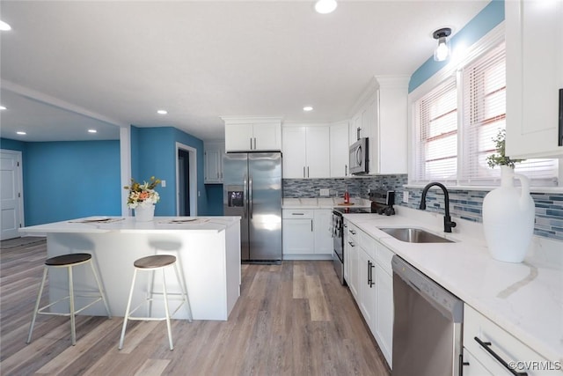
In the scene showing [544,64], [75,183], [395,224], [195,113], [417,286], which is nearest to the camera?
[544,64]

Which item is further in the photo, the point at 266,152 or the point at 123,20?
the point at 266,152

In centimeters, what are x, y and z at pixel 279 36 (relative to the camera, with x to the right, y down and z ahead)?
(-2, -109, 172)

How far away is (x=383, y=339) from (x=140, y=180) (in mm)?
4454

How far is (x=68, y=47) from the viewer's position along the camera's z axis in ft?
6.04

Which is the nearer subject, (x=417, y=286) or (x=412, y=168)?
(x=417, y=286)

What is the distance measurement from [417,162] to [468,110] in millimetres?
764

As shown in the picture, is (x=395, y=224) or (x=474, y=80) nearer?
(x=474, y=80)

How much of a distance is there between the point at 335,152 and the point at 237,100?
1912 millimetres

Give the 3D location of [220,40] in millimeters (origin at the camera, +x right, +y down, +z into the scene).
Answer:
(-456, -1097, 1781)

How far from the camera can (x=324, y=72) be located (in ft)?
7.54

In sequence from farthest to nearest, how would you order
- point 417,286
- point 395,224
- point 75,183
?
point 75,183
point 395,224
point 417,286

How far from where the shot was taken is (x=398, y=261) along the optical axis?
1.32 metres

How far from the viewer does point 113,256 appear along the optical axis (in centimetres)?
234

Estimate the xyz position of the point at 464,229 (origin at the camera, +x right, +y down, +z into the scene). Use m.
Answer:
(1.26, 0.28, 1.64)

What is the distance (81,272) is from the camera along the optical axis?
7.75ft

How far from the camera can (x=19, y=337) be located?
6.48 ft

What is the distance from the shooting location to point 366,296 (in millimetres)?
2004

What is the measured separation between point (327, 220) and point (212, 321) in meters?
2.26

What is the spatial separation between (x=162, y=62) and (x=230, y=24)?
33.9 inches

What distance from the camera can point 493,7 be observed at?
1418mm

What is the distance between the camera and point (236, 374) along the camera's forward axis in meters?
1.59

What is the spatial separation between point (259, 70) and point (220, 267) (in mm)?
1875
